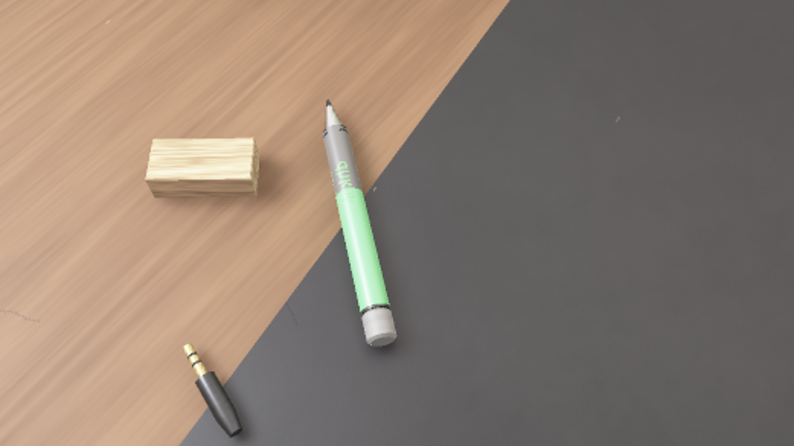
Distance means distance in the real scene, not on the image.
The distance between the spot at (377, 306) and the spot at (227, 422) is 6.2 centimetres.
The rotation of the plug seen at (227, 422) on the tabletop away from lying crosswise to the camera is 55 deg.
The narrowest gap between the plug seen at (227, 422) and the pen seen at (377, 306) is 4.9 centimetres.
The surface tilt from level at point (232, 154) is 0 deg.
